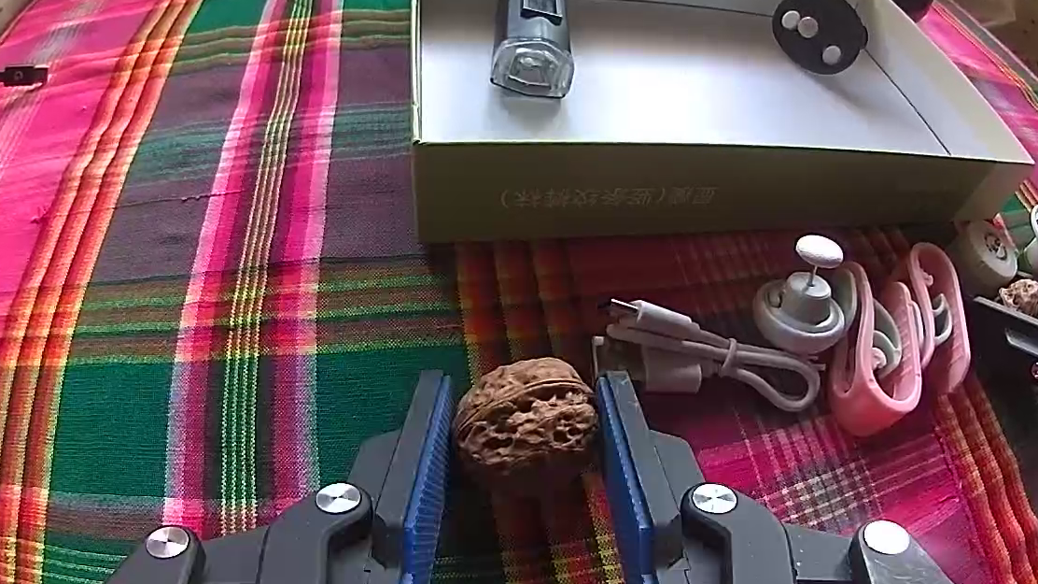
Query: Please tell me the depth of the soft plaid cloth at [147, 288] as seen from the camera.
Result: 13.5 cm.
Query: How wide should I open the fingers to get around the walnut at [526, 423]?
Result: 2.8 cm.
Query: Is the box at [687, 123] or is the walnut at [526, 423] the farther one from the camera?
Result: The box.
